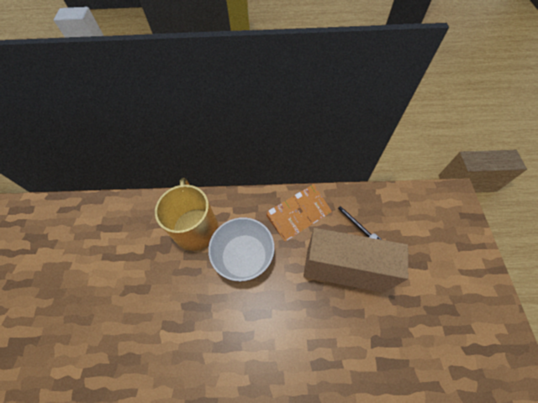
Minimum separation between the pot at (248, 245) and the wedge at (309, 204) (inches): 1.3
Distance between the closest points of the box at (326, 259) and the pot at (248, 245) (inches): 2.3
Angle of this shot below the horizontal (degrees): 62
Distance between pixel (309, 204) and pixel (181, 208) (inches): 10.0
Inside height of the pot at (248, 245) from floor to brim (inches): 1.8
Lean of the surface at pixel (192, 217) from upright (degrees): 90
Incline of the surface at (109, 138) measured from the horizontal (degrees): 90
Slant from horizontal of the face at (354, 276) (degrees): 90
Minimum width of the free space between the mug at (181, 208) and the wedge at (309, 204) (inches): 3.9
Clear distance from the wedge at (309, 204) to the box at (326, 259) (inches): 1.5
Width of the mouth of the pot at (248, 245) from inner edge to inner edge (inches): 4.3
